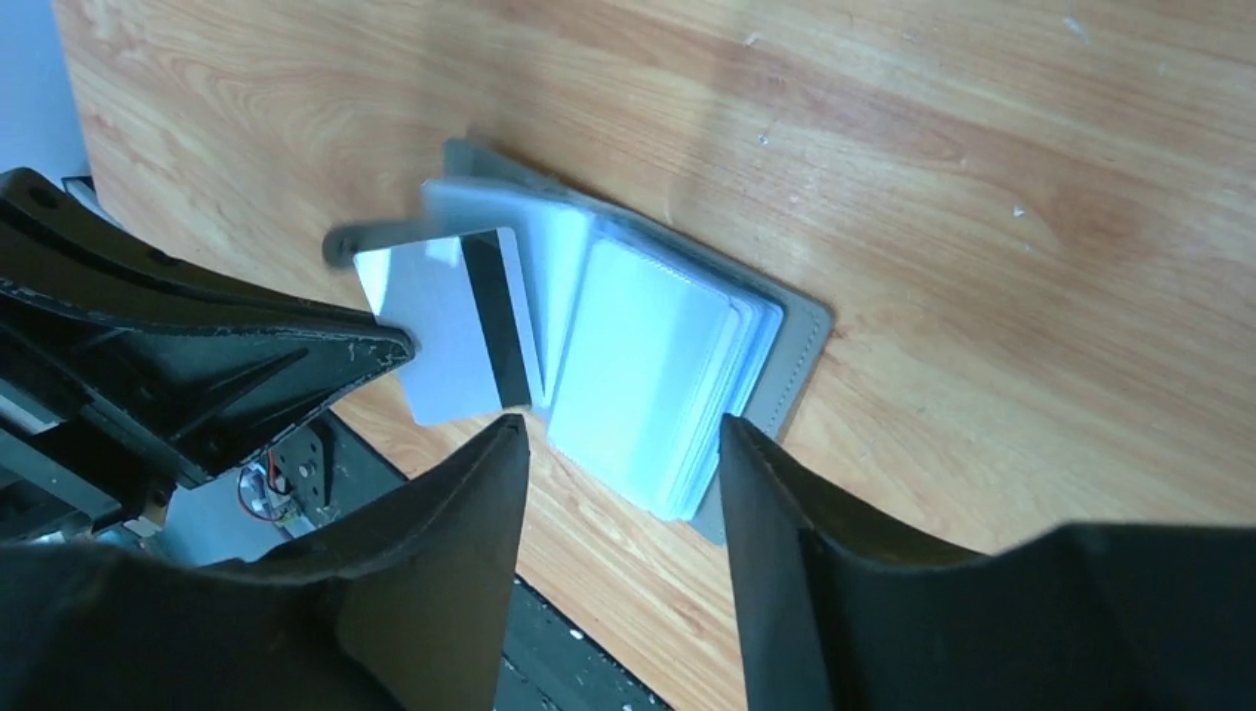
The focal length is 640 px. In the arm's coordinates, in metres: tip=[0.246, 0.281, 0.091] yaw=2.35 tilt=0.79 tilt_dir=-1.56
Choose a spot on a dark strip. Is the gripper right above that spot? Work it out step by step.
Dark strip: pixel (482, 248)
Where the gripper would land: (725, 349)
Offset right in the image ≈ -0.084 m
Offset up in the image ≈ 0.026 m
Image right, in the arm's axes = (cos(yaw), sin(yaw)) = (cos(2.35), sin(2.35)) = (-0.703, 0.711)
Image up, in the arm's axes = (-sin(yaw), cos(yaw)) = (-0.711, -0.703)
Move = offset right * image right + offset up * image up = -0.084 * (-0.703, 0.711) + 0.026 * (-0.711, -0.703) = (0.041, -0.078) m
Goal = tip + move = (0.246, 0.281) + (0.041, -0.078) = (0.287, 0.203) m
Length of the move = sqrt(0.041^2 + (-0.078)^2) = 0.088 m
Lined up (within 0.02 m)? 0.088 >= 0.02, so no
